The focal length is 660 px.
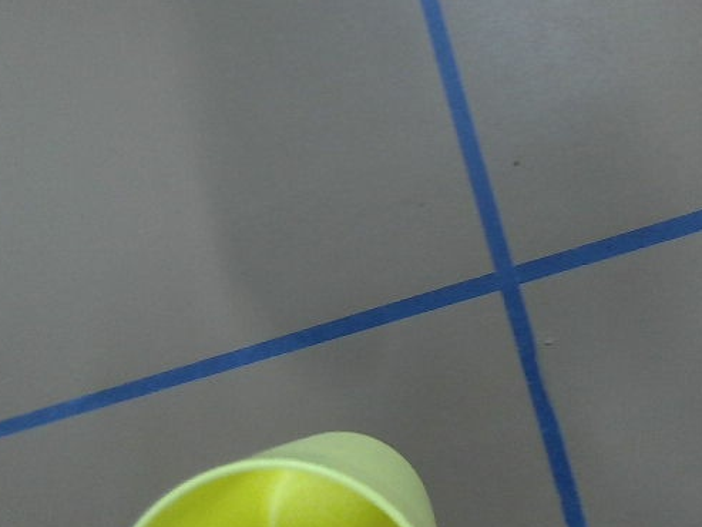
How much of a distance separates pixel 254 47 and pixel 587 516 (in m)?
0.32

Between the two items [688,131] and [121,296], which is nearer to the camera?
[688,131]

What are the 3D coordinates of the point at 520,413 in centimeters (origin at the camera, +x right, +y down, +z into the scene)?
(8.8, 7.8, 33.8)

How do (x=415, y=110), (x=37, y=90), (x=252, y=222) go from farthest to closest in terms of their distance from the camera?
1. (x=37, y=90)
2. (x=252, y=222)
3. (x=415, y=110)

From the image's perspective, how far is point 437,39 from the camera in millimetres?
360

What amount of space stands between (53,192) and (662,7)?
377mm

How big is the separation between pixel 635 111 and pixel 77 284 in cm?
34.3

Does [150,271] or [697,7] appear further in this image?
[150,271]

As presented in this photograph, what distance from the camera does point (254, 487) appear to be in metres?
0.21

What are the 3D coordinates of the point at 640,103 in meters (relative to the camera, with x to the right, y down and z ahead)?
(0.148, -0.082, 0.326)

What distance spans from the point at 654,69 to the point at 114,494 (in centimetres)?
39.0

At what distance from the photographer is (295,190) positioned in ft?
1.25

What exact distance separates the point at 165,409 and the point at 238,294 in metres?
0.08

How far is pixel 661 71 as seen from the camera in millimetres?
324

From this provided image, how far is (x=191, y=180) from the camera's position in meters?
0.40

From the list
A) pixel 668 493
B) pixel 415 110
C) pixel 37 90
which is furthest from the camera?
pixel 37 90

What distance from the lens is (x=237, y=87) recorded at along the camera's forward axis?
396 millimetres

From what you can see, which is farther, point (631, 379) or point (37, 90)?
point (37, 90)

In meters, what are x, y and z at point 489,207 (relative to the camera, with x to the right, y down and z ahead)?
(0.074, -0.030, 0.347)

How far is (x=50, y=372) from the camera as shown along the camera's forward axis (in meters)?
0.43

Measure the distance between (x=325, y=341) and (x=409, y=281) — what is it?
5.9 centimetres

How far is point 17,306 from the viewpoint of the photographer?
1.430ft

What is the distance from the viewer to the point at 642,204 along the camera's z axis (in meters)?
0.32
